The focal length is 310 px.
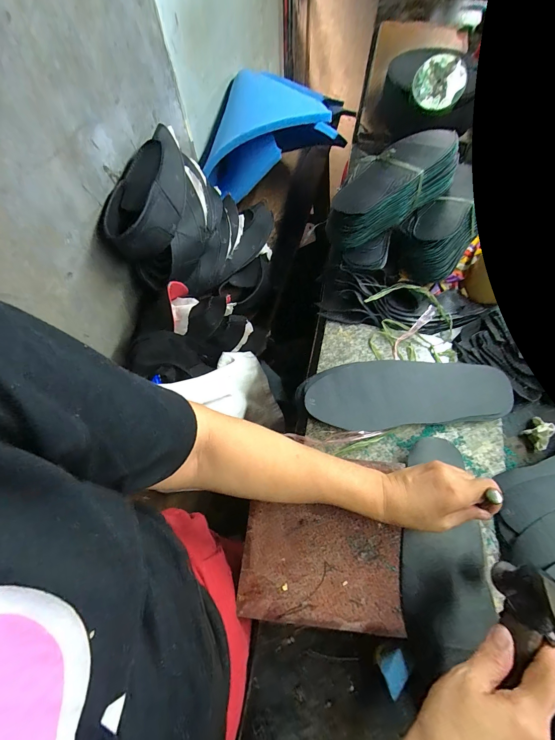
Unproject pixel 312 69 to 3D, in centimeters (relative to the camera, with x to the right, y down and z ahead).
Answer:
(23.6, -199.7, 203.5)

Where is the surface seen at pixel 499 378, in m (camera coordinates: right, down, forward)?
(0.314, 0.012, 0.431)

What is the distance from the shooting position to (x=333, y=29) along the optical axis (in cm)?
176.8

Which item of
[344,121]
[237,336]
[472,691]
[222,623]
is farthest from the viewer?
[344,121]

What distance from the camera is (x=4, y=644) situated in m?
0.132

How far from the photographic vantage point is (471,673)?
0.231m

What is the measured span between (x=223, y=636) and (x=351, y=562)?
0.154 meters

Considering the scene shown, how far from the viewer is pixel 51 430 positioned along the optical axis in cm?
15.0

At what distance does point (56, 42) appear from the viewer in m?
0.456

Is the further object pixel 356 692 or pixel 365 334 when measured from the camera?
pixel 365 334

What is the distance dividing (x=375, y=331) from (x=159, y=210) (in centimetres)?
48.4

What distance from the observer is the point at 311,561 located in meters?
0.355

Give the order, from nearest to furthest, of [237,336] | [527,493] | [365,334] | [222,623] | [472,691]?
[472,691], [222,623], [527,493], [365,334], [237,336]

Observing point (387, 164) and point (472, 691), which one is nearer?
point (472, 691)

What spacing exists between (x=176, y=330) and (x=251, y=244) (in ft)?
1.101

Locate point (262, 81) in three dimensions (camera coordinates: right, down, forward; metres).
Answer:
(-0.043, -0.844, 0.894)

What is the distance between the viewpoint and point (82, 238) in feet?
1.993

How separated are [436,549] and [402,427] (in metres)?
0.152

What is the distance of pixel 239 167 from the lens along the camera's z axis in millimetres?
815

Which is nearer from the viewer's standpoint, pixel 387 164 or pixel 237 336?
pixel 387 164

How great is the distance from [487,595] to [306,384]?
0.315 m

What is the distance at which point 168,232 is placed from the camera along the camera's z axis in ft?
2.052

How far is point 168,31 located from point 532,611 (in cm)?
118.4
